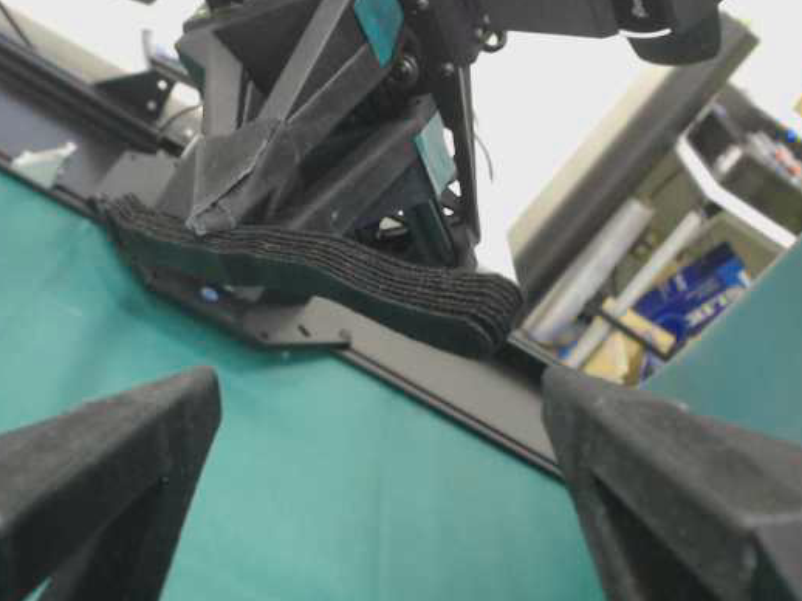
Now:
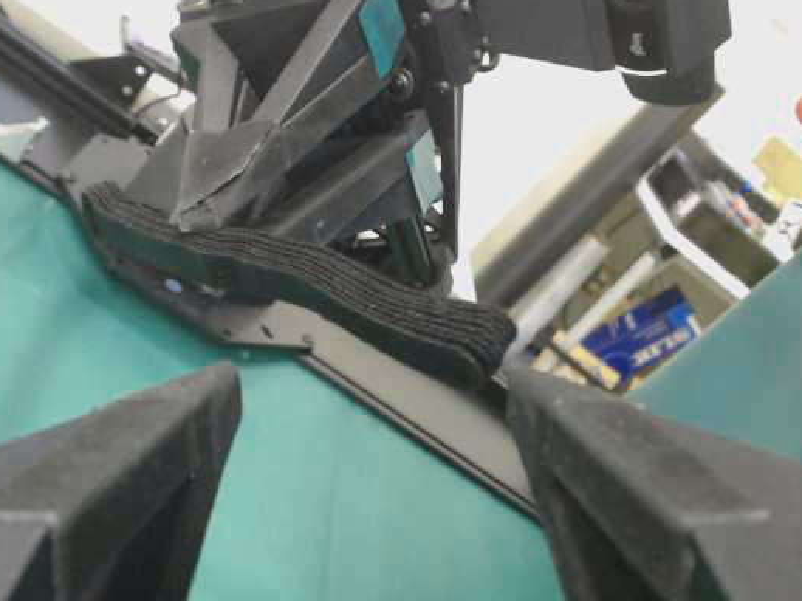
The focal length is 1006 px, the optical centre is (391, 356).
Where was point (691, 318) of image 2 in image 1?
[742, 273]
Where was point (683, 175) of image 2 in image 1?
[723, 130]
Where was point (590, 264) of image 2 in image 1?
[636, 227]
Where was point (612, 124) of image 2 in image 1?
[644, 85]
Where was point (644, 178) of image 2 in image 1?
[683, 137]
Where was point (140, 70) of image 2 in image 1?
[162, 84]
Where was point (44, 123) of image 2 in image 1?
[72, 147]
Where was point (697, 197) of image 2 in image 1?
[738, 151]
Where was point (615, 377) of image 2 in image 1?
[669, 339]
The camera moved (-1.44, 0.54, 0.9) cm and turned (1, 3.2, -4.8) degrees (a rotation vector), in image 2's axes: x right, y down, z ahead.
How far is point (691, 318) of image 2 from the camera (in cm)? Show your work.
Match in image 1: (742, 273)
Lens distortion: small
With the camera's turn undone = (742, 273) rotated by (-1, -3.2, 4.8) degrees = (685, 319)
Parallax in x = 685 - 691 = -6 px, too small to triangulate
Estimated depth ≈ 257.2 cm
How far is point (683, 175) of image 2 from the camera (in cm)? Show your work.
Match in image 1: (723, 130)
Lens distortion: small
With the camera's turn undone = (723, 130) rotated by (-1, -3.2, 4.8) degrees = (677, 178)
Parallax in x = 677 - 683 = -6 px, too small to triangulate
Estimated depth ≈ 252.6 cm
